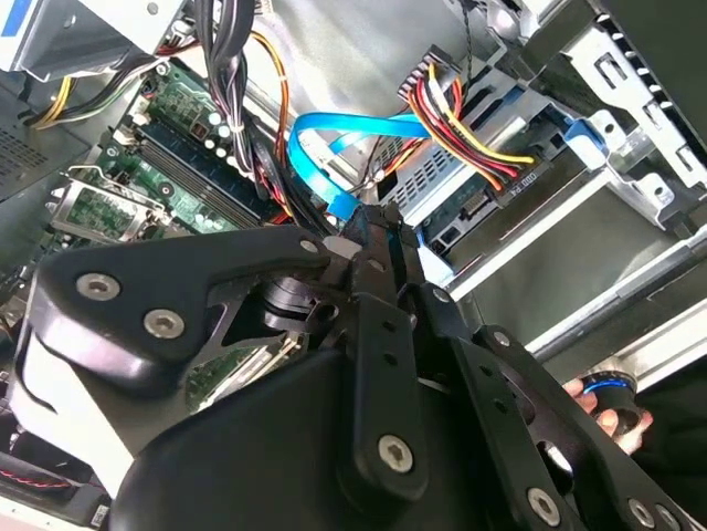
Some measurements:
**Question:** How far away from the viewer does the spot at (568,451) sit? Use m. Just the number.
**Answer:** 0.095

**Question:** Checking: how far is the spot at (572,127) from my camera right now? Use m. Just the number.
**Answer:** 0.160

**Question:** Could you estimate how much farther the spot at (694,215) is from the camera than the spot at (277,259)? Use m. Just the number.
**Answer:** 0.063

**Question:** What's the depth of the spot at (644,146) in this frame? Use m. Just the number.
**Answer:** 0.167

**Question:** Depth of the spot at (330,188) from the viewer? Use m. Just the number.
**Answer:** 0.160

